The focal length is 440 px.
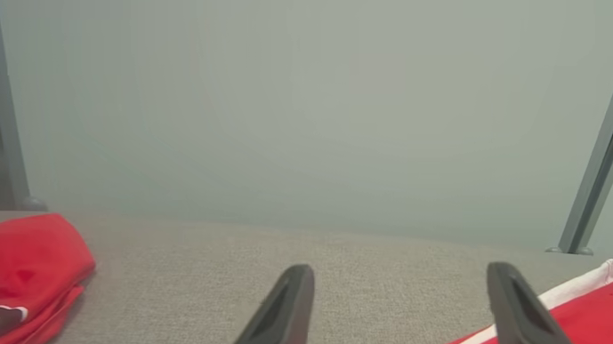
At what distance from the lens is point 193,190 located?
78.2 centimetres

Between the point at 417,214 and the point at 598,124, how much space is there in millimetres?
357

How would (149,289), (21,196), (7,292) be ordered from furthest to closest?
(21,196) > (149,289) > (7,292)

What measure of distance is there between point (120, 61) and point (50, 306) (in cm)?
49.6

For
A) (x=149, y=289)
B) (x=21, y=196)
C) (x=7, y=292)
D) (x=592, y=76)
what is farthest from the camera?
(x=21, y=196)

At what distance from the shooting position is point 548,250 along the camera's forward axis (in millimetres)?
777

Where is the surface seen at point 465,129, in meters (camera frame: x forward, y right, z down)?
(0.719, 0.264, -0.075)

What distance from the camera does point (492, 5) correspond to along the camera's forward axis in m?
0.661

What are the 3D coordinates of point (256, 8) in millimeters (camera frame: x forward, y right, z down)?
(689, -64, -227)

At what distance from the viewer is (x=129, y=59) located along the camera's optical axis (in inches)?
28.50

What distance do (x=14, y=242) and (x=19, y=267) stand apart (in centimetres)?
2.7

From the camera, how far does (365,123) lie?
727 millimetres

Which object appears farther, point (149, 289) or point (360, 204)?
point (360, 204)

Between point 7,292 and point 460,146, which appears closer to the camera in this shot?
point 7,292

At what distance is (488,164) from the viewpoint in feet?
2.405

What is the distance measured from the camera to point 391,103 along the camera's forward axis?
2.349ft

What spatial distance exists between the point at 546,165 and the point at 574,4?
0.856ft

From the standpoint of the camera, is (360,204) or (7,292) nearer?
(7,292)

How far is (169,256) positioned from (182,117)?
0.383m

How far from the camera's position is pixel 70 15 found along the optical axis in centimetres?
71.1

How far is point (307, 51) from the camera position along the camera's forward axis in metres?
0.702

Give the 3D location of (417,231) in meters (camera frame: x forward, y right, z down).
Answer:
(0.774, 0.199, 0.105)

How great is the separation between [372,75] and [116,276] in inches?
18.87
